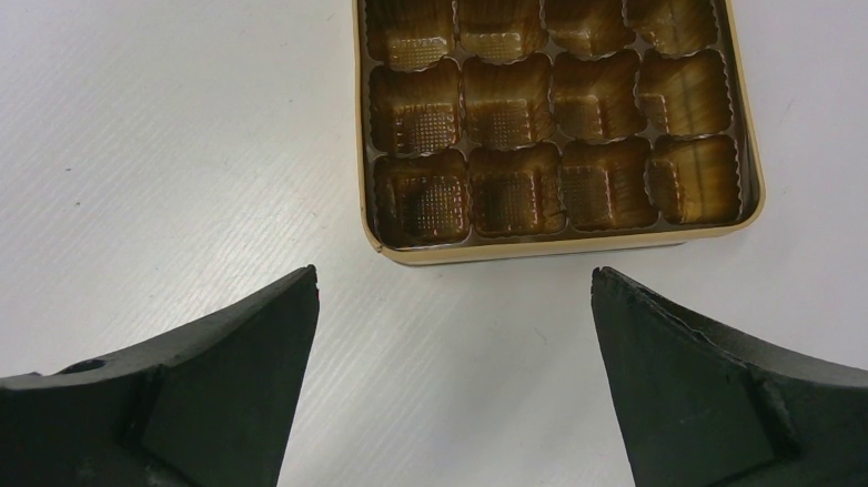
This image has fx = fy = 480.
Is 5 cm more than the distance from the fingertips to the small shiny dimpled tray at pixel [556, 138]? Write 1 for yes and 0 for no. 0
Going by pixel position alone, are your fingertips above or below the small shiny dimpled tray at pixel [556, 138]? below
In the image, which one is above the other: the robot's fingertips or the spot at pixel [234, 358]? the robot's fingertips
